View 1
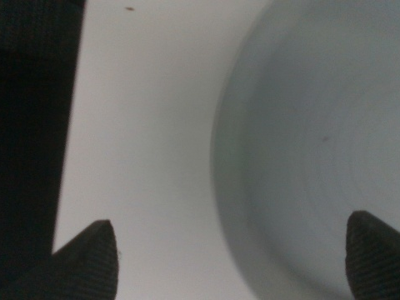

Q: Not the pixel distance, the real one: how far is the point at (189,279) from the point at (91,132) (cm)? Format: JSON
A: {"value_cm": 8.3}
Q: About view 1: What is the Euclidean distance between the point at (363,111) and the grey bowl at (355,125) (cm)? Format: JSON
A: {"value_cm": 0.7}
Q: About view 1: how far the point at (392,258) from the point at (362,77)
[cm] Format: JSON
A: {"value_cm": 10.2}
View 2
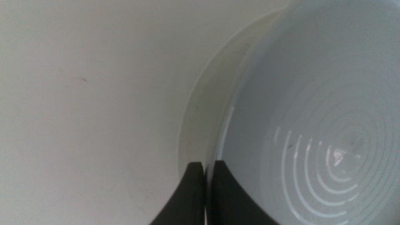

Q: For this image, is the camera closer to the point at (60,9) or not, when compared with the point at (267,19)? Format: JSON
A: {"value": true}
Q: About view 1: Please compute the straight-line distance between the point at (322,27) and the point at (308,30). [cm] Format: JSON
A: {"value_cm": 0.6}
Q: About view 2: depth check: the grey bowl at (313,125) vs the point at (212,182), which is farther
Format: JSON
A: {"value": "grey bowl at (313,125)"}
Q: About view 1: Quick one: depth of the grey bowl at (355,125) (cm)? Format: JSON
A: {"value_cm": 17.1}
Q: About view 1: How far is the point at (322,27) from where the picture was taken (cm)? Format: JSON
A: {"value_cm": 16.7}
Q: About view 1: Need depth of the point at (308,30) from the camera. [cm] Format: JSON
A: {"value_cm": 16.7}
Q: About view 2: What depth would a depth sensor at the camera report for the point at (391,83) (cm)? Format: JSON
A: {"value_cm": 16.6}
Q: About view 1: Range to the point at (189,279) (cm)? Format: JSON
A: {"value_cm": 18.3}
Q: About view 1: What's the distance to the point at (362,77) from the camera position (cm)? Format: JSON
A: {"value_cm": 16.8}
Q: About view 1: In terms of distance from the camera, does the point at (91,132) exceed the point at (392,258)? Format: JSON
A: {"value": true}
